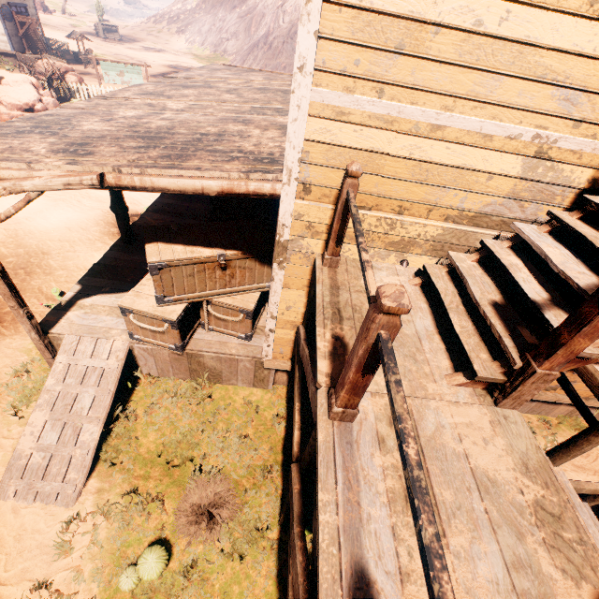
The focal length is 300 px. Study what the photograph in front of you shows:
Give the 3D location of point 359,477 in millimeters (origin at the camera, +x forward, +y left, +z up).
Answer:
(1907, -384, -1135)

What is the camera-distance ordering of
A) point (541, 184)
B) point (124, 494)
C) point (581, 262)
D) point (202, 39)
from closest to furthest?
1. point (581, 262)
2. point (541, 184)
3. point (124, 494)
4. point (202, 39)

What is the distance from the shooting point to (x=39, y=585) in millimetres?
3598

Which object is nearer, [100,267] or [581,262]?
[581,262]

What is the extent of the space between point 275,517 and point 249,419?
5.09ft

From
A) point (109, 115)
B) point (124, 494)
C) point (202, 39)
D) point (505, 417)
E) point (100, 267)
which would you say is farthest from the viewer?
point (202, 39)

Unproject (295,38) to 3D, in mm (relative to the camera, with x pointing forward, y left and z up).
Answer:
(38781, 545, 33752)

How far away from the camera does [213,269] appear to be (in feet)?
15.5

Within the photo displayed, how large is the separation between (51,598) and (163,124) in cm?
647

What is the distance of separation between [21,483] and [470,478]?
5721mm

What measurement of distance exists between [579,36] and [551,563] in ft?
12.5

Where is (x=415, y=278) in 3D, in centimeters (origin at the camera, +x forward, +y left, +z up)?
(361, -139, 25)

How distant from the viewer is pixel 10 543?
3.84 metres

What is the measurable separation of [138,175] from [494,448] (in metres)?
4.20

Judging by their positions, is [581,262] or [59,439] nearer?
[581,262]

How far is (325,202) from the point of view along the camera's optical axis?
11.2 ft

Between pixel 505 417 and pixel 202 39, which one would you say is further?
pixel 202 39

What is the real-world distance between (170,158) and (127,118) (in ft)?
7.93

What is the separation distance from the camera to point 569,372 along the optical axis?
5.31 metres

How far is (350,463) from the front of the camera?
1962 millimetres

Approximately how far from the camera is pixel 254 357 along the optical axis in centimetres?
540

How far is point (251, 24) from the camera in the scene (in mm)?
48125

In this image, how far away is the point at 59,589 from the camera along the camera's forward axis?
143 inches
